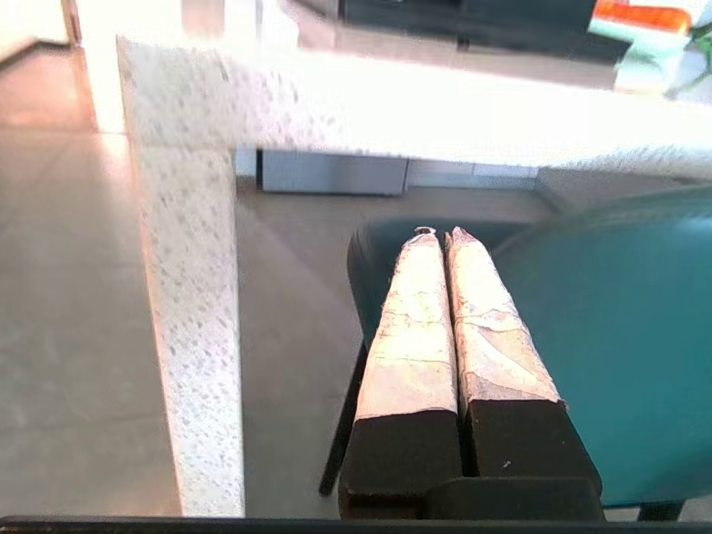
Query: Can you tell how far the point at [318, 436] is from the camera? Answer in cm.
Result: 106.9cm
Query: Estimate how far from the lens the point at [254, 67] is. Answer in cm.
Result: 18.7cm
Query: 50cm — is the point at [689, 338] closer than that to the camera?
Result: yep
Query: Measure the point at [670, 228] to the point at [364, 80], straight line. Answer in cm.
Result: 14.0cm
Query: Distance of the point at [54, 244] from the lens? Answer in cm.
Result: 158.0cm
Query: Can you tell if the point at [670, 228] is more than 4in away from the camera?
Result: yep
